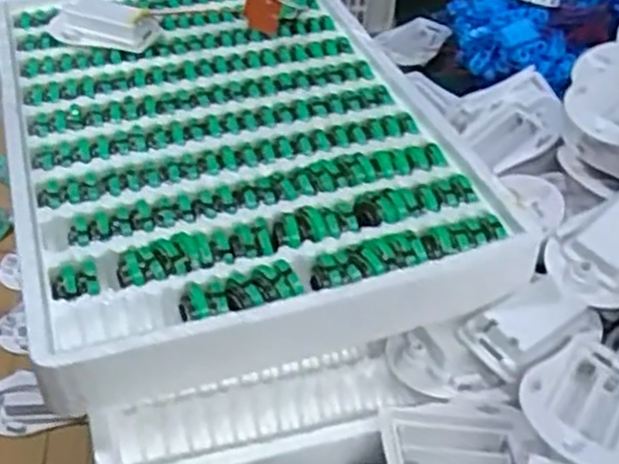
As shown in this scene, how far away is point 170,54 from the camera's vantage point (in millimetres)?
534

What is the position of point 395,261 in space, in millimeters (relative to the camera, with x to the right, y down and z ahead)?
(41, 14, 394)

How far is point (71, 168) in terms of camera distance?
441mm

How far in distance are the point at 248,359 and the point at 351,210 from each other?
0.100 metres

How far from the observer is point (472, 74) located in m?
0.615

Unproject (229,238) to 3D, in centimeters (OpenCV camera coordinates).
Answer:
(-4.1, 0.3, 40.6)

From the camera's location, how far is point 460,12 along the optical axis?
2.096 feet

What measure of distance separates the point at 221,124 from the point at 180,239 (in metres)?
0.106

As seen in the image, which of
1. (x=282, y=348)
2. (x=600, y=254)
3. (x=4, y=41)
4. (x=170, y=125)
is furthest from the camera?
(x=4, y=41)

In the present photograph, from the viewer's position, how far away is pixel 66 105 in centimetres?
48.3

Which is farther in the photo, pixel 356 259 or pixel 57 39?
pixel 57 39

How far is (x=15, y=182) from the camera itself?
42.7cm

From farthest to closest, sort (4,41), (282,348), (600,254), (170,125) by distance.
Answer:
(4,41), (170,125), (600,254), (282,348)

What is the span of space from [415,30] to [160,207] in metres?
0.378

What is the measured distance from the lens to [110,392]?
1.151 feet

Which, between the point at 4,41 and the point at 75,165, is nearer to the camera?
the point at 75,165

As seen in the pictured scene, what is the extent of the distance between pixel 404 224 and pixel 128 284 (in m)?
0.143

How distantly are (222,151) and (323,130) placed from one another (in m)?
0.062

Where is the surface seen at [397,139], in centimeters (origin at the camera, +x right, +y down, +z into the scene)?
(5.1, -5.5, 47.2)

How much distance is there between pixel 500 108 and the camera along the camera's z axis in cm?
51.9

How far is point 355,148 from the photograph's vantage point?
461 mm

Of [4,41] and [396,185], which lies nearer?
[396,185]

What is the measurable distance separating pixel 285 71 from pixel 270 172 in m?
0.106
